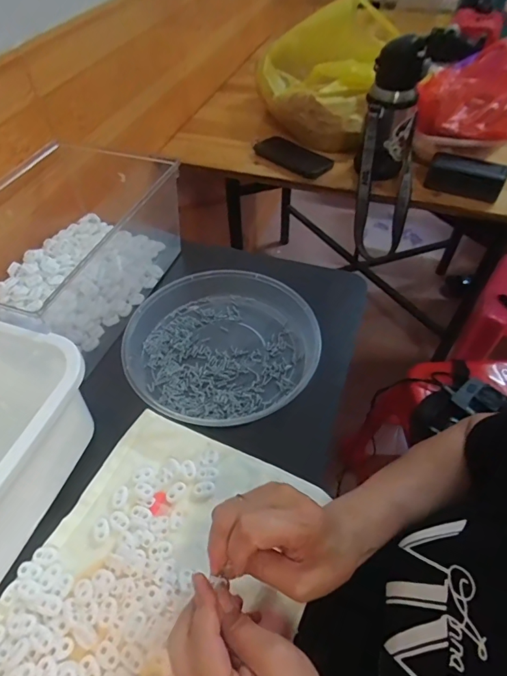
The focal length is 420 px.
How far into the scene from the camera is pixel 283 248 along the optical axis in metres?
1.967

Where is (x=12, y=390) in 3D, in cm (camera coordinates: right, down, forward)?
(-28.9, 6.4, 50.4)

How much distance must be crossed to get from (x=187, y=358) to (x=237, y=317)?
0.093 meters

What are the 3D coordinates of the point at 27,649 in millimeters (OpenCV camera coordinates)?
(-183, 252, 340)

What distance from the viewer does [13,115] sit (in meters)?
0.573

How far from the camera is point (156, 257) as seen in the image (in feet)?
2.183

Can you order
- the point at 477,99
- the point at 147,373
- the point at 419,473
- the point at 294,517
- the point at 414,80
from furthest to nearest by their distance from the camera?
the point at 477,99
the point at 414,80
the point at 147,373
the point at 419,473
the point at 294,517

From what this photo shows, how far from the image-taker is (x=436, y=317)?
1.729m

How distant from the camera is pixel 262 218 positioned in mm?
1845

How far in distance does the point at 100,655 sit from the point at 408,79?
0.880 m

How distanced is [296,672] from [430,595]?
10.4 centimetres

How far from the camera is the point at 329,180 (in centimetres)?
83.5

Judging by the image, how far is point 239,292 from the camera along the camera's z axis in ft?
1.979

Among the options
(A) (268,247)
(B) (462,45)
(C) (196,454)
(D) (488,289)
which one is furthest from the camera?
(A) (268,247)

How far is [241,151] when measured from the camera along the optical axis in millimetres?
879

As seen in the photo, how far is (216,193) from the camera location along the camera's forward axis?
118.5cm

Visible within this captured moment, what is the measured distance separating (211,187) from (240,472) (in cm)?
92.6

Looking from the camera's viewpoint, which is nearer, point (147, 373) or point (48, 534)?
point (48, 534)

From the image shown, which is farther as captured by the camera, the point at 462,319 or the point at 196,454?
the point at 462,319

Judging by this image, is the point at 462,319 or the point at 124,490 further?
the point at 462,319

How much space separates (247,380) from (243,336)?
0.229 feet

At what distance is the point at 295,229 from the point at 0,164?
4.582 feet

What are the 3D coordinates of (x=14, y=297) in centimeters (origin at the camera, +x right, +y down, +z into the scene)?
(-32.4, -5.5, 56.8)
